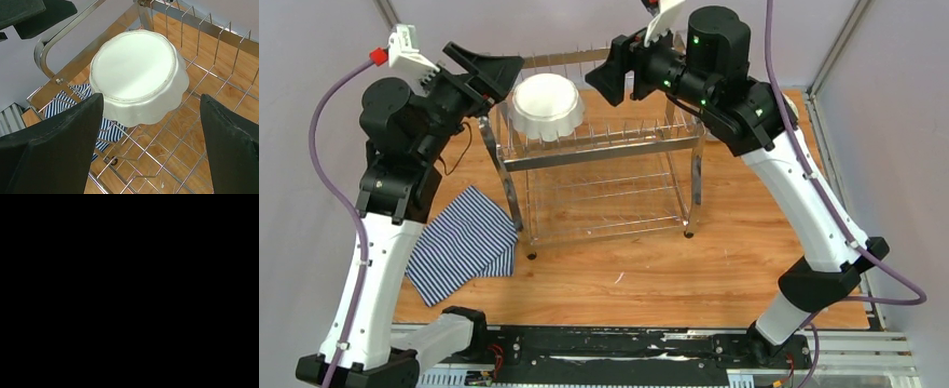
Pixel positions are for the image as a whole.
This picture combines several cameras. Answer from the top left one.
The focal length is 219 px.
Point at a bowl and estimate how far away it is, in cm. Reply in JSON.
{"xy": [138, 76], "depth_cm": 26.7}
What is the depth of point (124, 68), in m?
0.28
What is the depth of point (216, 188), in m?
0.11
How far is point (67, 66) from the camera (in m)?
0.33
